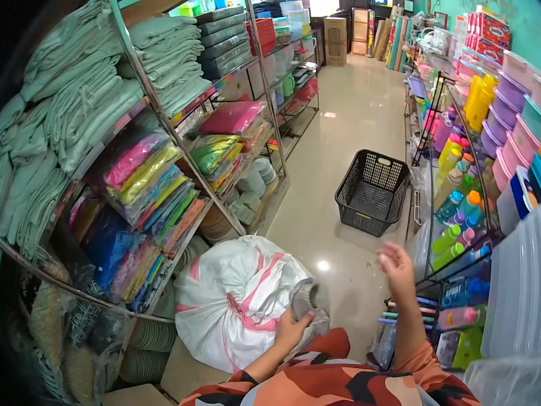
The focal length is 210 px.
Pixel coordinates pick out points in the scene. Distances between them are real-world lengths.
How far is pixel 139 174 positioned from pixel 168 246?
0.325 metres

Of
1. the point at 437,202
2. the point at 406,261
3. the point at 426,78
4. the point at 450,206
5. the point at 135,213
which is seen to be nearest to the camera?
the point at 406,261

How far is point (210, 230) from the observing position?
1288 millimetres

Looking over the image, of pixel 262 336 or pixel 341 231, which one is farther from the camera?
pixel 341 231

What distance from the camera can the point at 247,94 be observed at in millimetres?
1322

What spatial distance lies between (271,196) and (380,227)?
824mm

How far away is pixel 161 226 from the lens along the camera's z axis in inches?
25.99

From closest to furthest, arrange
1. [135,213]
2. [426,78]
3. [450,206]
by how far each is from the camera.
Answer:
1. [135,213]
2. [450,206]
3. [426,78]

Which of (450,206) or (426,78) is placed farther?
(426,78)

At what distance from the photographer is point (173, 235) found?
751mm

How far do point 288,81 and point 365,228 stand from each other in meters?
1.431

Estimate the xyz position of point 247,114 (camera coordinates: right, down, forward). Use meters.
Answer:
(-0.129, -0.457, 1.004)

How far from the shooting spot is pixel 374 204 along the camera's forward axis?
1.483 m

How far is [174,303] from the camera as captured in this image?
0.934 metres

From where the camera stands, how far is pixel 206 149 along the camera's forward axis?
0.871 meters

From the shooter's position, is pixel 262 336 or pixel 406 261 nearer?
pixel 406 261

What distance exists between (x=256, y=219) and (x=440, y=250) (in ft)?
3.949

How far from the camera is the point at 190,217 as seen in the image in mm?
820

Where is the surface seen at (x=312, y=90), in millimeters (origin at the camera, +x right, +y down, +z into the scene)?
(423, -1219, 1983)

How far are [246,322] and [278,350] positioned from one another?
347 mm

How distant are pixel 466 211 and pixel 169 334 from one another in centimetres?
163.9

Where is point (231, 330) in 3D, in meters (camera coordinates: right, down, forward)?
(-0.158, 0.459, 0.648)

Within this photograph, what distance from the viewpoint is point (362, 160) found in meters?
1.488
